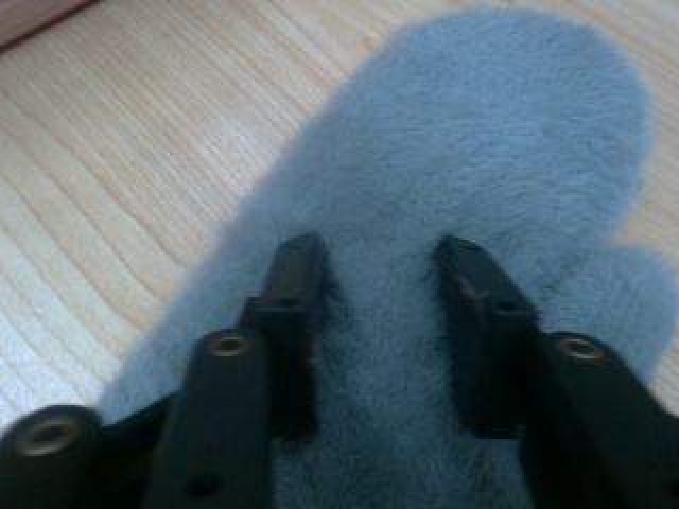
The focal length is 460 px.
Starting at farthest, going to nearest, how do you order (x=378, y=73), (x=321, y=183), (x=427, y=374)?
(x=378, y=73), (x=321, y=183), (x=427, y=374)

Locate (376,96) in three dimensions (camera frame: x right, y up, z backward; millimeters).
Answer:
(11, 45, -131)

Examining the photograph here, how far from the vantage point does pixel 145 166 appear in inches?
5.08

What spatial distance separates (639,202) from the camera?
5.49 inches

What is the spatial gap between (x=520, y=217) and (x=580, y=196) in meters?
0.017

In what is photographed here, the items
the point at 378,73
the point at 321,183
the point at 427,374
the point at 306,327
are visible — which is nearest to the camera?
the point at 306,327

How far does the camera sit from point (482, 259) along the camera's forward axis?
0.093 metres

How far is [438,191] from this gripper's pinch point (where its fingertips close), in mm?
30

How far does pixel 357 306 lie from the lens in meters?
0.098

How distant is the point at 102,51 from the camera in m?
0.145

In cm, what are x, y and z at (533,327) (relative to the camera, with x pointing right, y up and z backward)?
(3.1, -1.2, -7.3)

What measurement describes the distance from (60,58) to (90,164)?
0.044m

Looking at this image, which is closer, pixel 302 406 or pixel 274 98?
pixel 302 406

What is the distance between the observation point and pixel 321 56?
0.154 metres

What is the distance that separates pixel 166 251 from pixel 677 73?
184 mm

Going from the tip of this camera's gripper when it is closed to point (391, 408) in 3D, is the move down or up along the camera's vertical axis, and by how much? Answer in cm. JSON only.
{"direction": "down", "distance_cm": 2.1}

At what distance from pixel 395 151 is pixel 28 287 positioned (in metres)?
0.098

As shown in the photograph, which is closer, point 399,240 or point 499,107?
point 399,240

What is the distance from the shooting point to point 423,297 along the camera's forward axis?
100 mm

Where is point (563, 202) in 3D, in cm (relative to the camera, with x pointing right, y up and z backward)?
(5.4, 1.2, -11.1)

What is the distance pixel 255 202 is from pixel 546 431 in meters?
0.084

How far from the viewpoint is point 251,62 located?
5.89 inches

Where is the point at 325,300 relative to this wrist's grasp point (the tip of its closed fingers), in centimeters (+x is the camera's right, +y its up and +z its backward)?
(-0.9, -0.1, 1.4)

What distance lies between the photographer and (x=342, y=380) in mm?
92

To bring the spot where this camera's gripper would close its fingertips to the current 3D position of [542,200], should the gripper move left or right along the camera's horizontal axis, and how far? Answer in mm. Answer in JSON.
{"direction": "right", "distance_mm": 42}

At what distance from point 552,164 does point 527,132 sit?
0.040 ft

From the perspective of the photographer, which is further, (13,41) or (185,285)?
(13,41)
